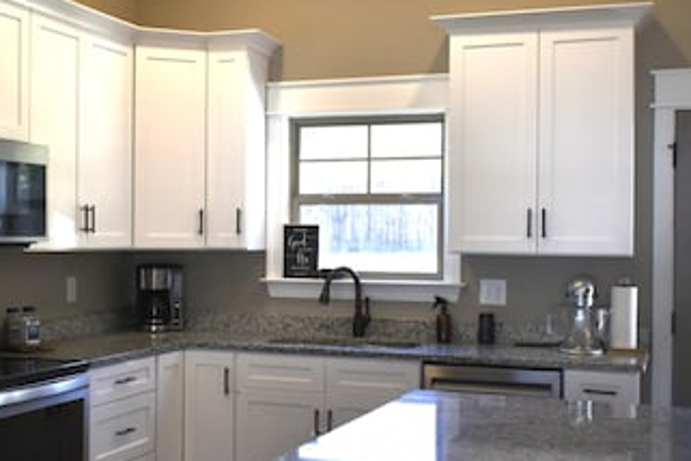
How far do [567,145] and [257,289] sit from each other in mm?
1811

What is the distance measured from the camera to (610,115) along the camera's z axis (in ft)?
14.8

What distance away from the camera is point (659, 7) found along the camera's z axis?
15.7ft

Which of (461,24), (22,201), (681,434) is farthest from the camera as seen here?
(461,24)

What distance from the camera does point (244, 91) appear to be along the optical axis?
16.4 feet

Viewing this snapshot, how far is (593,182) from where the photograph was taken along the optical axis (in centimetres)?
453

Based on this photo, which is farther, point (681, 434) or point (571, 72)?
point (571, 72)

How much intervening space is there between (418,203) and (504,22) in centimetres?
109

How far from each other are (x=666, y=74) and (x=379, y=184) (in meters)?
1.49

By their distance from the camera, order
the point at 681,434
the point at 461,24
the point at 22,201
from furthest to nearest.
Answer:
1. the point at 461,24
2. the point at 22,201
3. the point at 681,434

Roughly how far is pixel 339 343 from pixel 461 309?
64cm

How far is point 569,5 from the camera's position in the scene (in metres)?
4.91

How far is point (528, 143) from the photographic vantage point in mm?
4600

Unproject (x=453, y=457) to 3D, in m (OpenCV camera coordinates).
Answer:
(0.25, 0.53, 2.36)

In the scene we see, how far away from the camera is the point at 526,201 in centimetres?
460

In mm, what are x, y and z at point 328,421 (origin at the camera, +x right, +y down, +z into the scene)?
(-83, 888, 4623)

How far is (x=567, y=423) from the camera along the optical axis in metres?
2.88

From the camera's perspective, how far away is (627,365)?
4.21 m

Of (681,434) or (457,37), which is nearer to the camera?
(681,434)

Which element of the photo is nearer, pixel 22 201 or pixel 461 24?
pixel 22 201

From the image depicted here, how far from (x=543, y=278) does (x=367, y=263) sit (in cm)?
94

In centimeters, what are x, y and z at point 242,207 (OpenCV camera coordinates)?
(-52, -11, 497)

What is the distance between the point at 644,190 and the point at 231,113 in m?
2.02
